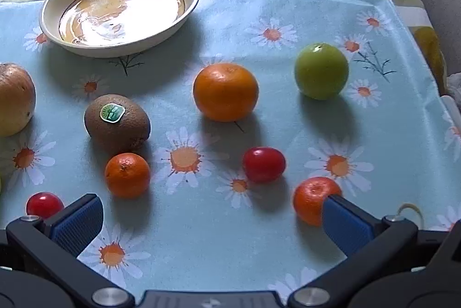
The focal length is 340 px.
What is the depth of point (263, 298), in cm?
5.7
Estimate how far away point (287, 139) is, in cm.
30.5
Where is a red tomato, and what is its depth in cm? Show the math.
Location: (264, 164)
Opposite edges: (242, 165), (285, 165)
Size in the image = 285 − 242 = 43 px
Physical size ≈ 3.5 cm
Distance from the camera = focal length × physical size ÷ size in the image = 340 × 3.5 ÷ 43 = 27.7 cm
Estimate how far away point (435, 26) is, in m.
0.891
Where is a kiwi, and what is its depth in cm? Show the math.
Location: (129, 133)
Opposite edges: (99, 145), (134, 102)
Size in the image = √((134 − 99)² + (145 − 102)²) = 55 px
Physical size ≈ 4.7 cm
Distance from the camera = focal length × physical size ÷ size in the image = 340 × 4.7 ÷ 55 = 29.1 cm
